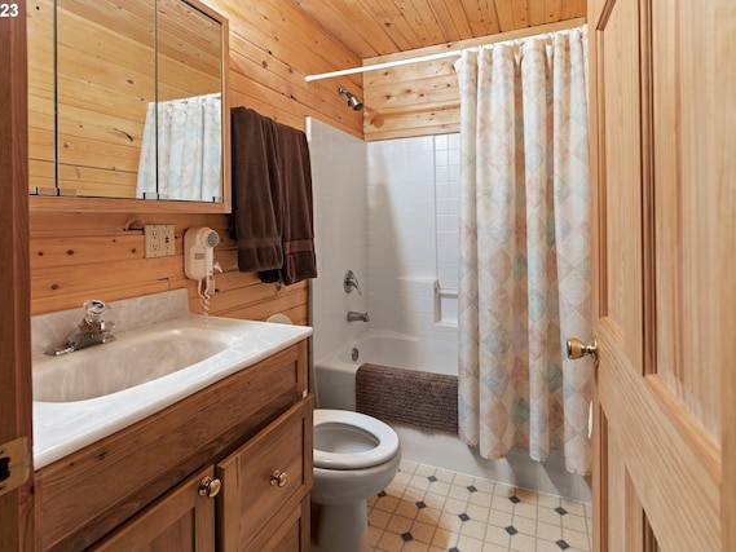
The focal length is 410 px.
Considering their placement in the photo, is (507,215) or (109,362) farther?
(507,215)

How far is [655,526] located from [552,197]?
5.31 ft

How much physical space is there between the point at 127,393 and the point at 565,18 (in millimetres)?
2733

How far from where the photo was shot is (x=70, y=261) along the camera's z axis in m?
1.11

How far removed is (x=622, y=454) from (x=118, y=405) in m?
0.86

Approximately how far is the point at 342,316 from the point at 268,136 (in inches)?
47.0

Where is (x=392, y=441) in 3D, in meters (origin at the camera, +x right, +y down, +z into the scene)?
(0.09, 0.62, 1.55)

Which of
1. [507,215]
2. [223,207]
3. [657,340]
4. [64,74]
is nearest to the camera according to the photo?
[657,340]

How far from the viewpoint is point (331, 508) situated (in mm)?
1485

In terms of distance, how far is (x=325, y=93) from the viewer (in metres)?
2.35

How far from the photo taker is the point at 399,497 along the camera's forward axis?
191cm

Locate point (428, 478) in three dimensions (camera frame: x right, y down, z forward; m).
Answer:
(0.30, 0.99, 2.02)

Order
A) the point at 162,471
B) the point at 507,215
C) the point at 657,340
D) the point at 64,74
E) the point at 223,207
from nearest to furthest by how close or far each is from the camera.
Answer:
1. the point at 657,340
2. the point at 162,471
3. the point at 64,74
4. the point at 223,207
5. the point at 507,215

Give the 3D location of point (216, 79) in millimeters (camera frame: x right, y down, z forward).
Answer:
(-527, -687, 1455)

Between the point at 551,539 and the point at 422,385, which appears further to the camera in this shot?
the point at 422,385

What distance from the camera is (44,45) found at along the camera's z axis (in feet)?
3.18

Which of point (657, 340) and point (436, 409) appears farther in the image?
point (436, 409)

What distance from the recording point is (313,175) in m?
2.21

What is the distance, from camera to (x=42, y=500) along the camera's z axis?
59 cm

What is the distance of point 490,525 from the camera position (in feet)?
5.64

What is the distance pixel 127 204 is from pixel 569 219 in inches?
64.8

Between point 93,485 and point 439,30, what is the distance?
2636 mm

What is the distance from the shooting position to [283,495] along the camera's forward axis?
1.11 metres
